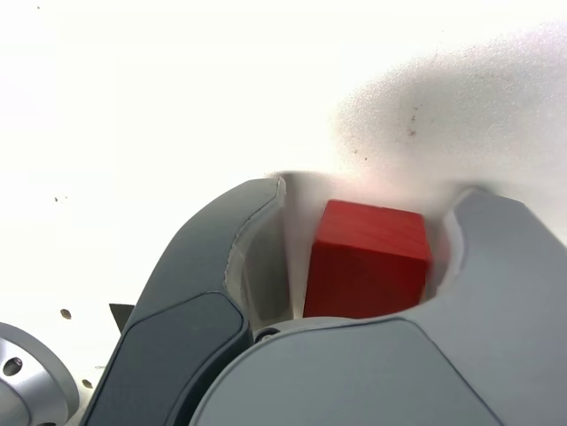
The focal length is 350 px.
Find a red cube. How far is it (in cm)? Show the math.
Pixel: (370, 255)
Edge pixels: (311, 257), (427, 272)
Size in the image = √((427 - 311)² + (272 - 257)²) = 117 px
Physical size ≈ 3.9 cm
Depth = focal length · physical size / size in the image = 350 · 3.9 / 117 = 11.7 cm
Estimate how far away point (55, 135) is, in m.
0.180
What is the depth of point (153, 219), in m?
0.184
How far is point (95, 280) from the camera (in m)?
0.214
